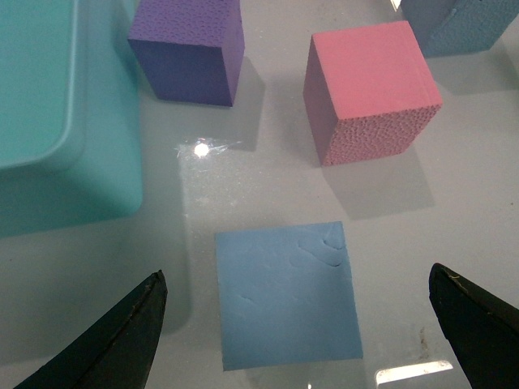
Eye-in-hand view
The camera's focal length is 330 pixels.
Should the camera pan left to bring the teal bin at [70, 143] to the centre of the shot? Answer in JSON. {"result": "yes"}
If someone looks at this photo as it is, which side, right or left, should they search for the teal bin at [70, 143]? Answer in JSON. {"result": "left"}
